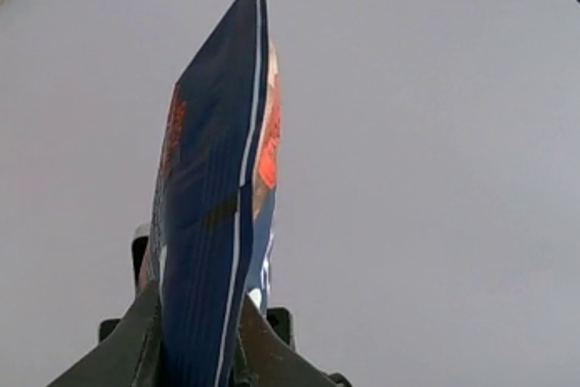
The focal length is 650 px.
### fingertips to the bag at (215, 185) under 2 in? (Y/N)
Y

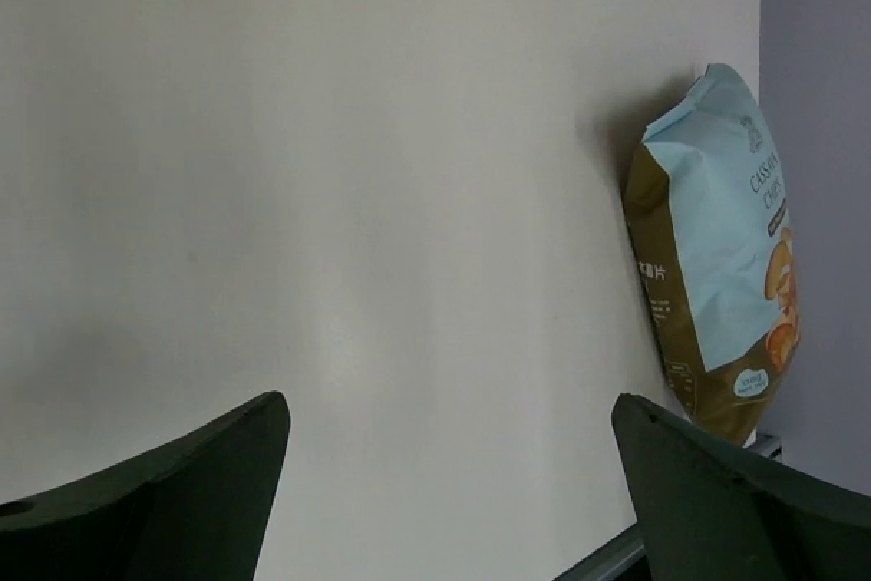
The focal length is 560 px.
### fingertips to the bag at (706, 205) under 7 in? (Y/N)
N

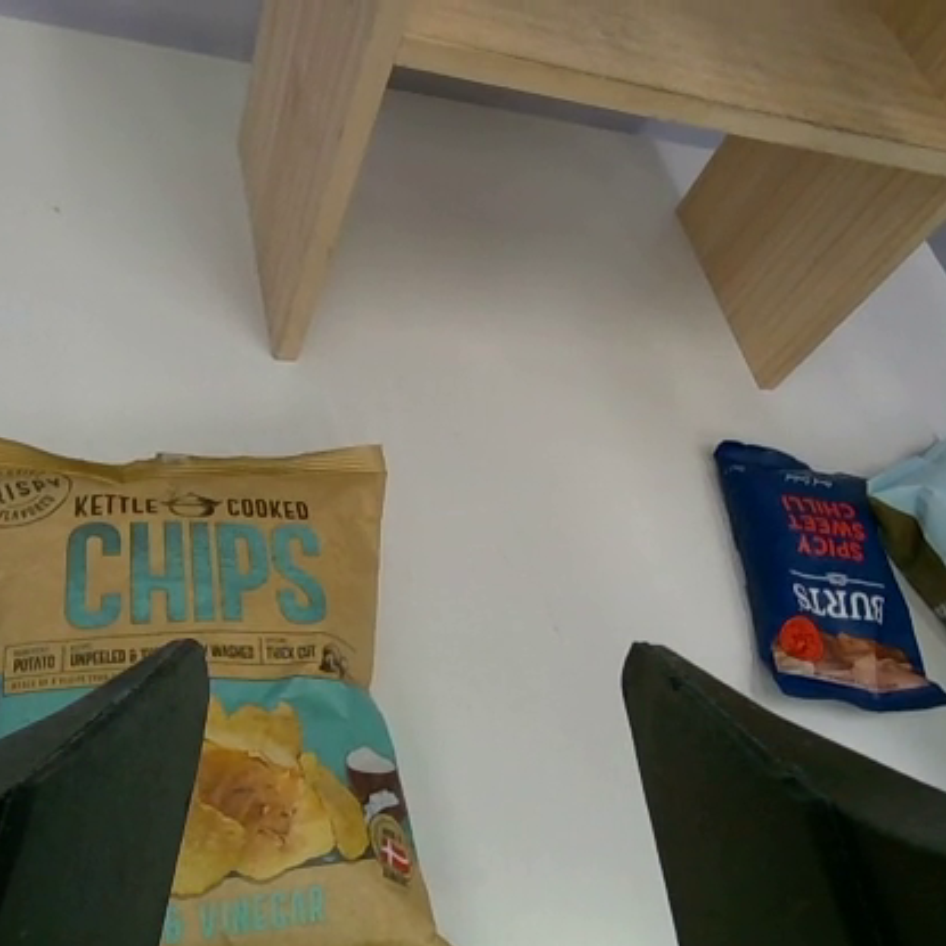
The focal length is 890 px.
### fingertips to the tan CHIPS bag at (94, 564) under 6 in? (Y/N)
N

